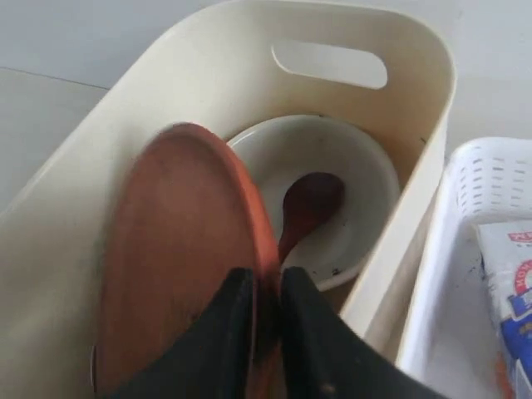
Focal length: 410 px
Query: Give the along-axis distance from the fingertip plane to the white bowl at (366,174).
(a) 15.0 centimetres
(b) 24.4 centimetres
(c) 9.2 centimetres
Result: a
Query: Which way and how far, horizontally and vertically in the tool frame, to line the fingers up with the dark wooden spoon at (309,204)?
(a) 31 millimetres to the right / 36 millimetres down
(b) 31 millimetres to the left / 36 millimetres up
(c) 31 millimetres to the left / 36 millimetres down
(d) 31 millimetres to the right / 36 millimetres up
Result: a
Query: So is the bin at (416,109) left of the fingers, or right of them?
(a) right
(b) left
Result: a
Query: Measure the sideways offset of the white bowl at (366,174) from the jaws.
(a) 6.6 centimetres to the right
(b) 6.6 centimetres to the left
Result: a
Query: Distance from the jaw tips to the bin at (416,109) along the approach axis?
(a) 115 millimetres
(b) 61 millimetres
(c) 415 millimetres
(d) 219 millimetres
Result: a
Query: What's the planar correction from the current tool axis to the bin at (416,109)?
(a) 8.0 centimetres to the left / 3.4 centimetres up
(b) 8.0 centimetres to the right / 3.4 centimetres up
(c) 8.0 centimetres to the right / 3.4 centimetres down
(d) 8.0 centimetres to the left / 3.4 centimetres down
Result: b
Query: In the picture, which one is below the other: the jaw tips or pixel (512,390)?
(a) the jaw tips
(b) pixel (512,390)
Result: b
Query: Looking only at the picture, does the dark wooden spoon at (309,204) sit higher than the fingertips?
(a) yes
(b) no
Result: a
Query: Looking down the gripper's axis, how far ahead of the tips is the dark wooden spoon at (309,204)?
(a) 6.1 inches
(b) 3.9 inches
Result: a
